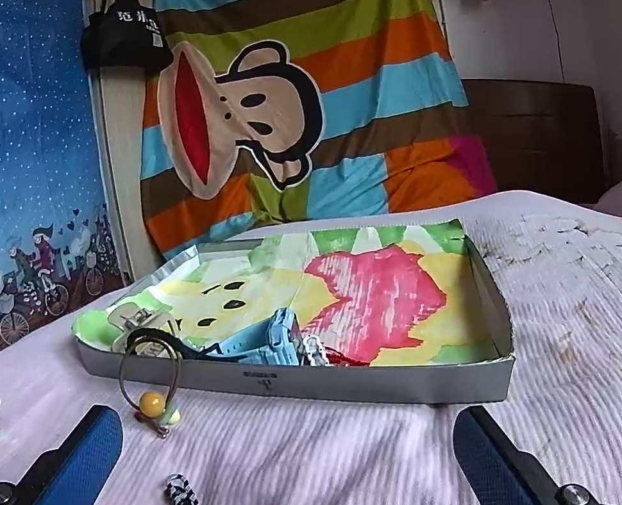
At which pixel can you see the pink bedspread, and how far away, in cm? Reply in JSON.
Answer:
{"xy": [602, 377], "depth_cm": 18.6}

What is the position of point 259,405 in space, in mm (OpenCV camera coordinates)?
(-34, 101, 245)

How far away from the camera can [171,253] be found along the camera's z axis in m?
1.482

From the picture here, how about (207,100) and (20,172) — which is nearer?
(20,172)

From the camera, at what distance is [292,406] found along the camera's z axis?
239mm

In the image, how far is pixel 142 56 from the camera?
4.110 feet

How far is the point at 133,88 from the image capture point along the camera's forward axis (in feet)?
4.557

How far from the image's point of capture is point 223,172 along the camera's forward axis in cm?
139.0

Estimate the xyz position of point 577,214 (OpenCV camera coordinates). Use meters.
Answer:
(0.348, -0.060, 0.429)

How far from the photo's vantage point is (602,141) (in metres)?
1.329

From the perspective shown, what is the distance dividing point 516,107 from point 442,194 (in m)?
0.639

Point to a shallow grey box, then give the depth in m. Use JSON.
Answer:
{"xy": [294, 384], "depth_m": 0.244}

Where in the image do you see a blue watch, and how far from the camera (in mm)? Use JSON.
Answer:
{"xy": [274, 344], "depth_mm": 257}

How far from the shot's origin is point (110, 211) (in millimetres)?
1310

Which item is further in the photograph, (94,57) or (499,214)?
(94,57)

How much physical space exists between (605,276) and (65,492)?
40.6 cm

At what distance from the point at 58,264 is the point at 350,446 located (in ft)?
3.558

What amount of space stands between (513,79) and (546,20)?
36.4 centimetres

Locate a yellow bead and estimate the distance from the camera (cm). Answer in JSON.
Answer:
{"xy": [150, 400], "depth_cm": 23.1}

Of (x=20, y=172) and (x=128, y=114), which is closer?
(x=20, y=172)

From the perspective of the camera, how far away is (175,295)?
0.433 m
